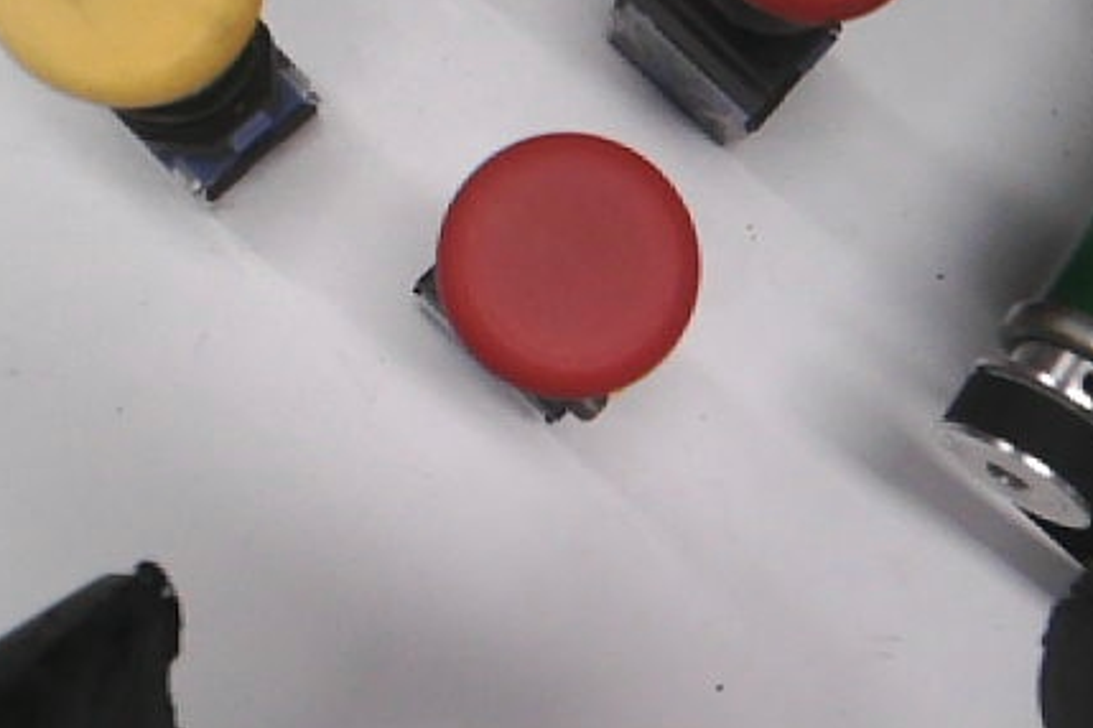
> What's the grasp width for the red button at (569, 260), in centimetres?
About 3.8 cm
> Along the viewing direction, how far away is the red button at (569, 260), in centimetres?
About 17.7 cm
